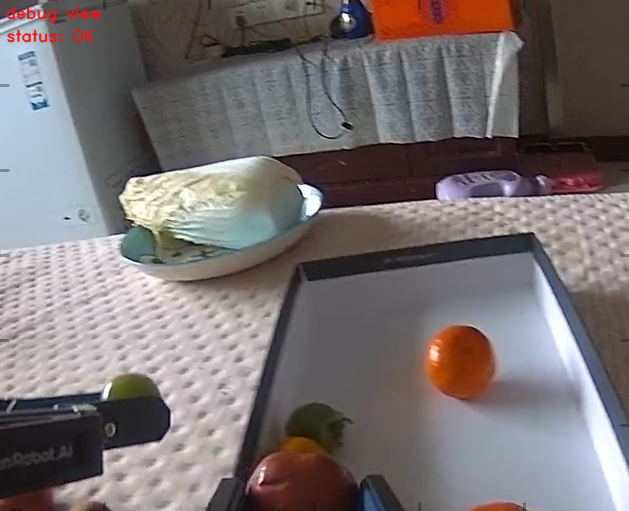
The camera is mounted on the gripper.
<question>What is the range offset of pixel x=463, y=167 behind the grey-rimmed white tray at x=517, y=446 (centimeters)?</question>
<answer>157.5 cm</answer>
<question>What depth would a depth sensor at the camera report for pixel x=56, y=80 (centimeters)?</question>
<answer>184.1 cm</answer>
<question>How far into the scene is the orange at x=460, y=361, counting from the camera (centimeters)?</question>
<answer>33.0 cm</answer>
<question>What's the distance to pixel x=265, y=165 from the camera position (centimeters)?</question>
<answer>57.8 cm</answer>
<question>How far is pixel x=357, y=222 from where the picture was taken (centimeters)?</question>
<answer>62.4 cm</answer>
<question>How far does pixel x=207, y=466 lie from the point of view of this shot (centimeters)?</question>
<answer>33.6 cm</answer>
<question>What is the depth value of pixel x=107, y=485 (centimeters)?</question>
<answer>33.4 cm</answer>
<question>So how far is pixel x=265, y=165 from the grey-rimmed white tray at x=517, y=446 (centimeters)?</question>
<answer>36.0 cm</answer>
